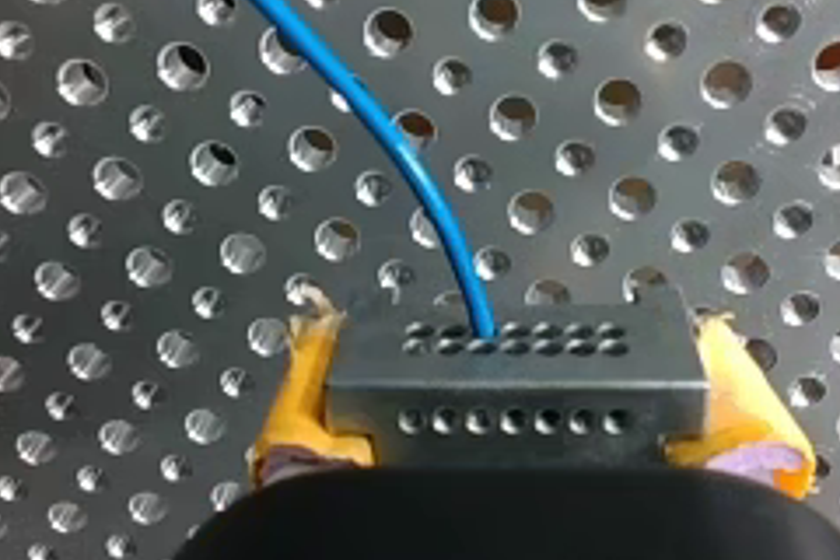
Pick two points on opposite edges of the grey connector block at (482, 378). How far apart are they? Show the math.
Physical size ≈ 4.2 cm
Opposite edges: (330, 378), (705, 378)
Apparent size = 705 - 330 = 375 px
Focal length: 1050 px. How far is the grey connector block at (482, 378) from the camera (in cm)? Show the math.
Depth = focal length · physical size / apparent size = 1050 · 4.2 / 375 = 11.8 cm
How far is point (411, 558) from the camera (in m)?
0.082
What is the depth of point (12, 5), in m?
0.196
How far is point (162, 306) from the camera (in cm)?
22.2
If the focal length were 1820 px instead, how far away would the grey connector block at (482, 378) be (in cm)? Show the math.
Depth = focal length · physical size / apparent size = 1820 · 4.2 / 375 = 20.4 cm
